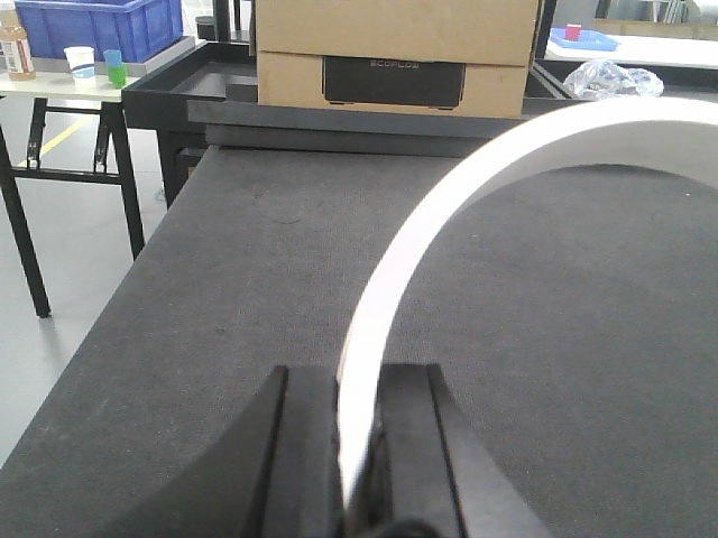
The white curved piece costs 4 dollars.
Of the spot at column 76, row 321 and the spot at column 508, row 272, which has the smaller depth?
The spot at column 508, row 272.
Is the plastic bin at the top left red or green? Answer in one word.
Blue
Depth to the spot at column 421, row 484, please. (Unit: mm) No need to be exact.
Around 74 mm.
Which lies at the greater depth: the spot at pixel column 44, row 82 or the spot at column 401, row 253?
The spot at pixel column 44, row 82.
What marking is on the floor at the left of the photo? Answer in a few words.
A yellow line
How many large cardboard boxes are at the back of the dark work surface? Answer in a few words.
Just one
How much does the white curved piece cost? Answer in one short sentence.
It costs 4 dollars.
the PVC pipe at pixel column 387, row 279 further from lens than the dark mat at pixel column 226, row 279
No.
